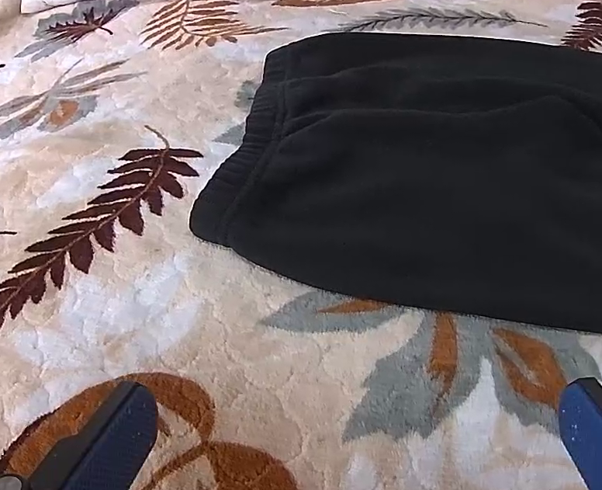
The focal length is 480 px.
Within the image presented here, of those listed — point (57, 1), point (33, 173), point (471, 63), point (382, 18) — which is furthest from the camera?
point (57, 1)

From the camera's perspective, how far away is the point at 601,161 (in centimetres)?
26.6

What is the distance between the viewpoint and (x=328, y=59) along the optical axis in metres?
0.36

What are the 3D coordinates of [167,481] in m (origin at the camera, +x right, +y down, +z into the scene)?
(-0.055, 0.092, 0.168)

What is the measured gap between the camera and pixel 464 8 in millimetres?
473

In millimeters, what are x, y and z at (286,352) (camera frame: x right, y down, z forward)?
(-7, 48, 209)

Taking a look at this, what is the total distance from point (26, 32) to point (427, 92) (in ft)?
1.80

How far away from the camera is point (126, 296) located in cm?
23.4

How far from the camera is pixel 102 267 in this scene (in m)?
0.25

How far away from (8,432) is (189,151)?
0.21 meters

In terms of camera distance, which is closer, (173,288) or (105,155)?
(173,288)

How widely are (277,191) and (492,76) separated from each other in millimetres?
194

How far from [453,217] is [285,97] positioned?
5.89 inches

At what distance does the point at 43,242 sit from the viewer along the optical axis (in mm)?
260

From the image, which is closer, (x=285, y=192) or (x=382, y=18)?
(x=285, y=192)

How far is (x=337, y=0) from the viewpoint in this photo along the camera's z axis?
0.50 metres

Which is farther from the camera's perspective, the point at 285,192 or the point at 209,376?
the point at 285,192

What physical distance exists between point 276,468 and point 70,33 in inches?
22.05

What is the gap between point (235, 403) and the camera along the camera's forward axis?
192 millimetres

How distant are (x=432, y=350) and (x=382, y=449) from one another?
0.05 metres

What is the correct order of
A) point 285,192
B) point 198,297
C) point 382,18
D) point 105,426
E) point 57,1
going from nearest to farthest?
point 105,426 → point 198,297 → point 285,192 → point 382,18 → point 57,1

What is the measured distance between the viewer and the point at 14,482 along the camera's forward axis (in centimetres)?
6.9

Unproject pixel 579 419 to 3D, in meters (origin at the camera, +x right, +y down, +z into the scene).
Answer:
(0.065, 0.042, 0.094)
